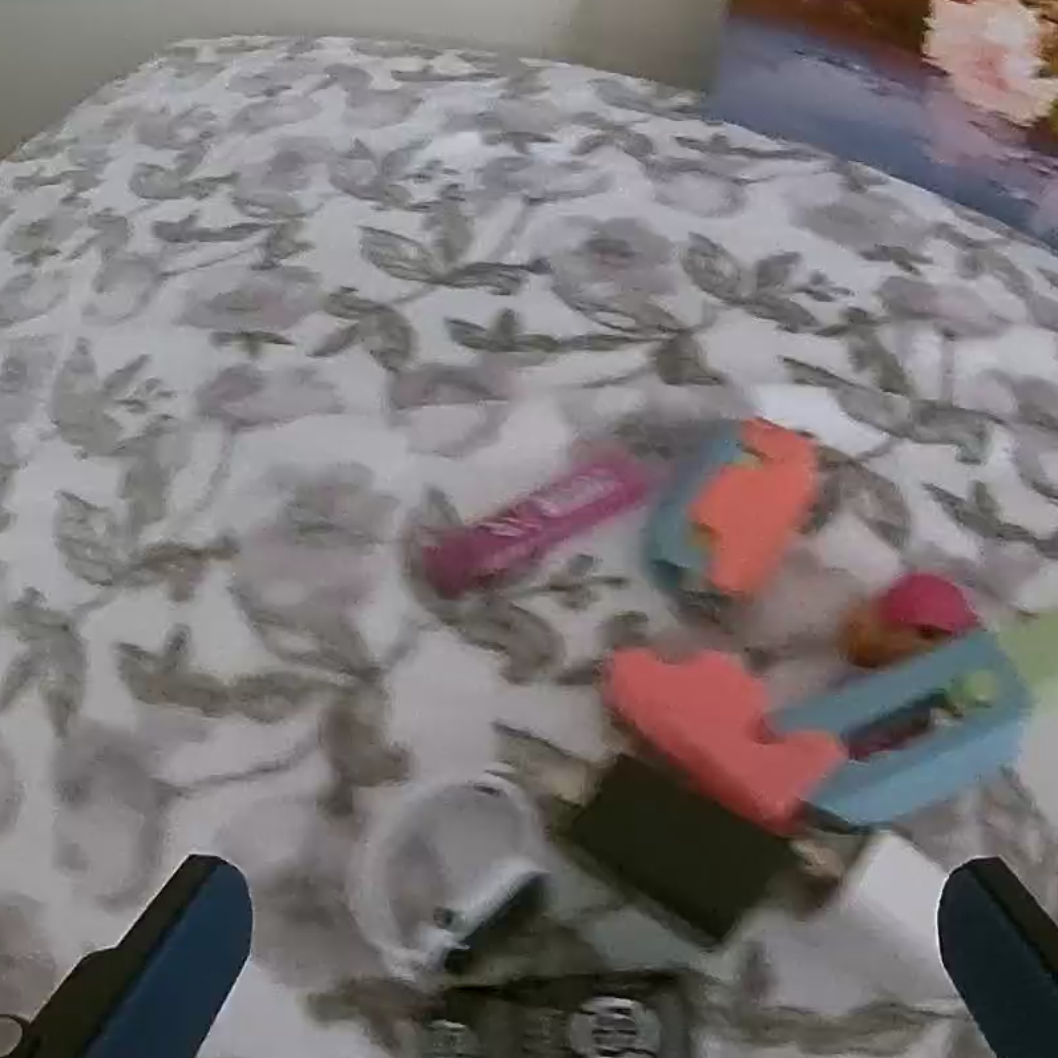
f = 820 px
Give your best guess for how wide the black block seen at (679, 848) is. Use cm. Just the number.
3.1

Compare the depth of the purple stick seen at (534, 524) and the black block seen at (679, 848). Which is farther?
purple stick

camera to the black toy car seen at (560, 1037) distance pls
Use cm. Just the number.
18.2

